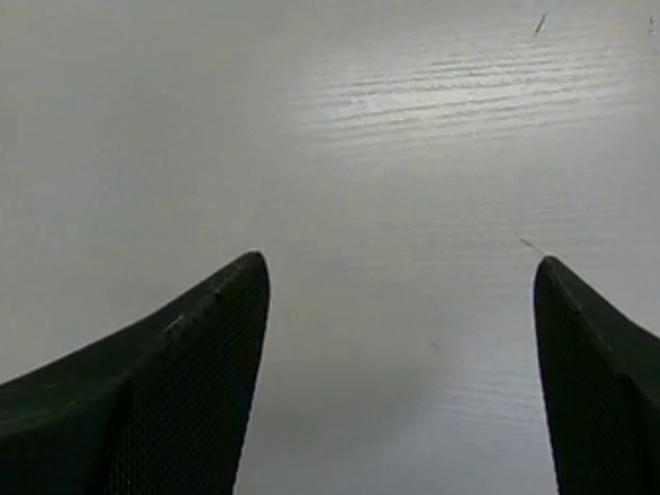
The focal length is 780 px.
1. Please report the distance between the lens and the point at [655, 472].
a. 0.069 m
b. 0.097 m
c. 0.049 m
a
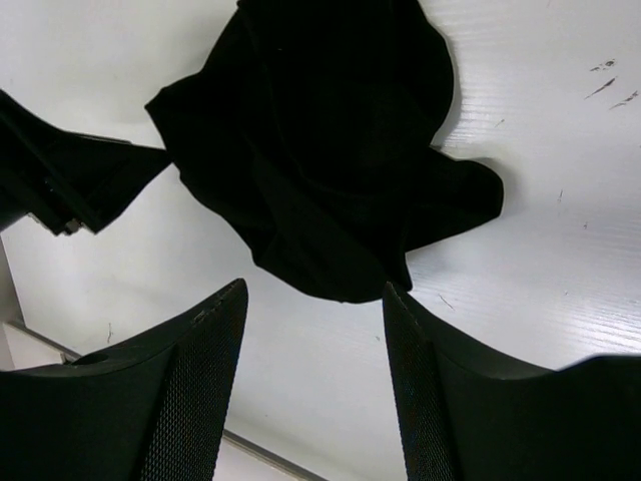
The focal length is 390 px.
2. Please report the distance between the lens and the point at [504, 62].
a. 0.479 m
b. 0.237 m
b
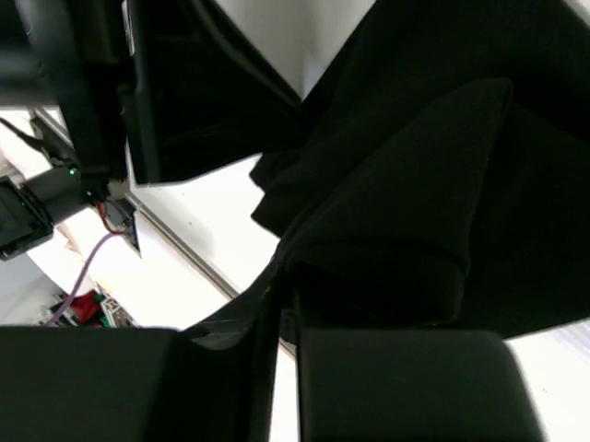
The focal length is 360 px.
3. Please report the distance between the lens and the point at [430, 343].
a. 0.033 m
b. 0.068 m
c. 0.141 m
a
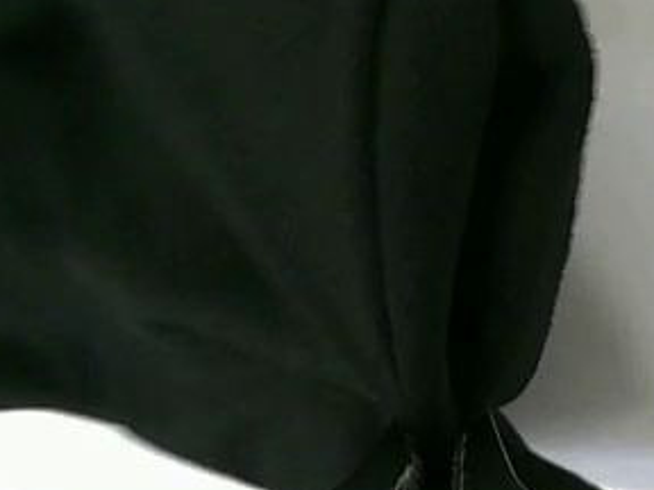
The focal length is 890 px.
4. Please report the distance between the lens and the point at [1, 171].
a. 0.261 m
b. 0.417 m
a
